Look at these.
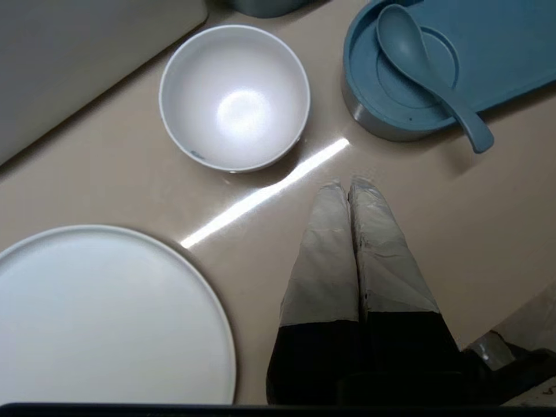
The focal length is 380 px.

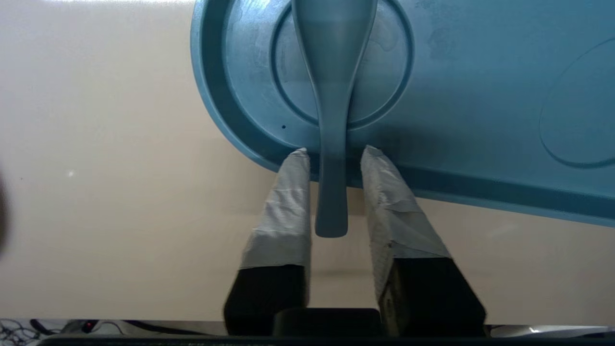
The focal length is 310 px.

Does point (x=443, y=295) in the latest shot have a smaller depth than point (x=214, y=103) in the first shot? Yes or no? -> yes
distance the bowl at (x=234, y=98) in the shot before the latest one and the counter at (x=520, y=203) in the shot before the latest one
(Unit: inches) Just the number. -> 11.3
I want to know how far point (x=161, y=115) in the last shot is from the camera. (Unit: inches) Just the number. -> 8.5
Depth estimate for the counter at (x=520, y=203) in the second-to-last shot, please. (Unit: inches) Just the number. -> 13.5
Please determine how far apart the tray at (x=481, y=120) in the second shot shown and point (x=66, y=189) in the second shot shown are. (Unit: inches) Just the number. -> 11.9
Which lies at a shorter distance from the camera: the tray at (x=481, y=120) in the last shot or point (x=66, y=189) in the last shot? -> tray at (x=481, y=120) in the last shot
